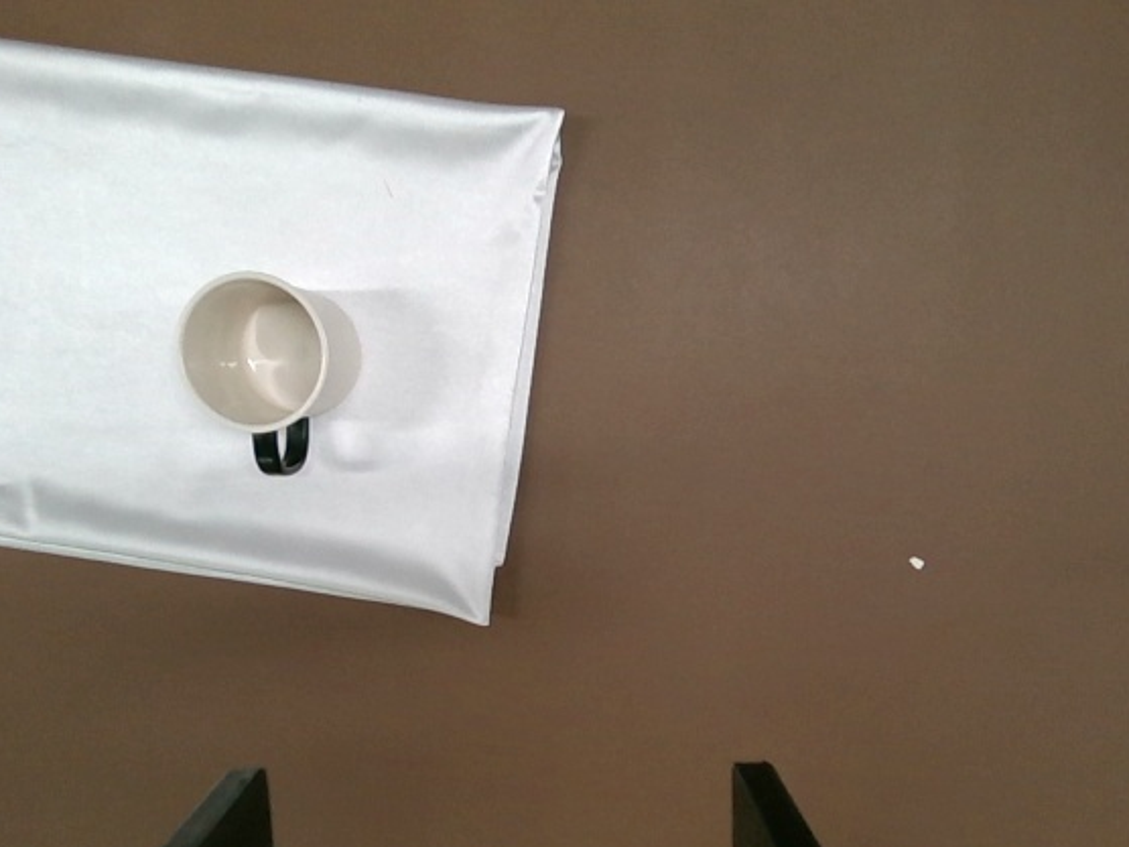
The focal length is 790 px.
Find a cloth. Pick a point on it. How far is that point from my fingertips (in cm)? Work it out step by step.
Where the fingertips would meet: at (503, 776), depth ≈ 16.4 cm
Cloth: at (78, 187), depth ≈ 54.0 cm
Ahead = object depth − fingertip depth = 54.0 − 16.4 = 37.6 cm
Right of the fingertips ≈ -32.0 cm
Down from the fingertips ≈ -27.0 cm
Distance = √(ahead² + right² + down²) = √(37.6² + (-32.0)² + (-27.0)²) = 56.3 cm
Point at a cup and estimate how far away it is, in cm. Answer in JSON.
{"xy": [269, 346], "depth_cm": 54.9}
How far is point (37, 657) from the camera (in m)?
0.595
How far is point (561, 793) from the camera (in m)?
0.588
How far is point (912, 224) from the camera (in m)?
0.515
